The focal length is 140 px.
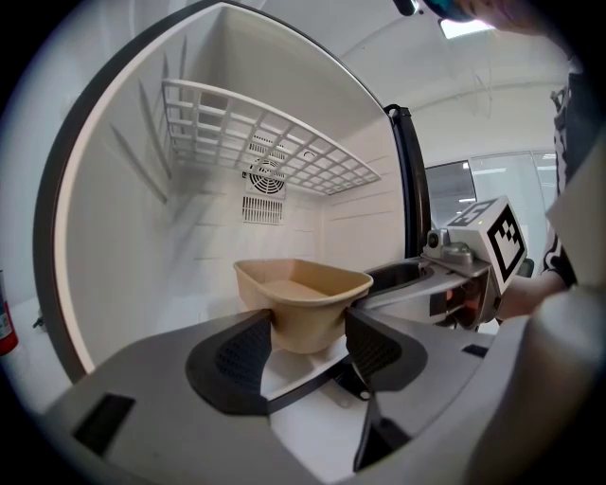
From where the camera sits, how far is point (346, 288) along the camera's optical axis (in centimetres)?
14.1

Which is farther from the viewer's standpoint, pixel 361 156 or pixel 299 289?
pixel 361 156

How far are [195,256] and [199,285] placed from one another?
53mm

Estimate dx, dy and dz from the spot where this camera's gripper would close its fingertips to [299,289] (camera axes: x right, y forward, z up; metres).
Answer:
(-0.015, 0.048, 0.000)

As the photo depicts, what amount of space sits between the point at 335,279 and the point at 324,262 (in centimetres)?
23.6

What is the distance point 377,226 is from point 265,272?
9.31 inches

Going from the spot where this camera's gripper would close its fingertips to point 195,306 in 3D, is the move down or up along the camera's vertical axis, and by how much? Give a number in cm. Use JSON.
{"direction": "down", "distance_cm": 6.1}

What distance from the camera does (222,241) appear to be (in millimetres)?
241

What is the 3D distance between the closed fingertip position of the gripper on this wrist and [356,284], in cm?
5.0

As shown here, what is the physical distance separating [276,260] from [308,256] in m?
0.19

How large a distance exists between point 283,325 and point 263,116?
0.20m

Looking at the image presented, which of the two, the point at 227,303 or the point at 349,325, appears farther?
the point at 227,303

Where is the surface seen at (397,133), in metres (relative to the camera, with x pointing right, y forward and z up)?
(0.210, 0.246, 0.253)

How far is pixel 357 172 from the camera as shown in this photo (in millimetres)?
252

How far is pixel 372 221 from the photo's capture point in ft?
0.94

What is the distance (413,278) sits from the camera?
14.6 cm

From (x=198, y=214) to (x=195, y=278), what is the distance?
0.11 meters

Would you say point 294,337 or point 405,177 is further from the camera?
point 405,177

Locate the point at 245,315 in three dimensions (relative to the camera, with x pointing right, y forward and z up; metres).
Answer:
(-0.036, 0.076, -0.044)

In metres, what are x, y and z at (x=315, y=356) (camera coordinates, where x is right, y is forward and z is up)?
(0.011, 0.127, -0.120)

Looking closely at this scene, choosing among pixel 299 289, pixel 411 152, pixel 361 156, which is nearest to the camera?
pixel 299 289

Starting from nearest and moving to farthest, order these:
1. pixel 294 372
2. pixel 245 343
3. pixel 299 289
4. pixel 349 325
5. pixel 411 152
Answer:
pixel 245 343
pixel 349 325
pixel 294 372
pixel 299 289
pixel 411 152

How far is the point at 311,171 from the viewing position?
25.7cm

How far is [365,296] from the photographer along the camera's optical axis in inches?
3.88

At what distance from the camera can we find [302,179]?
0.941 feet

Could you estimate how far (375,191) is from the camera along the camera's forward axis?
10.94 inches

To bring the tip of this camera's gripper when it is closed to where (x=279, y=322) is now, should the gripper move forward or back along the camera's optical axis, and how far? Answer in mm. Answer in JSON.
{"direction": "back", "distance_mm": 22}
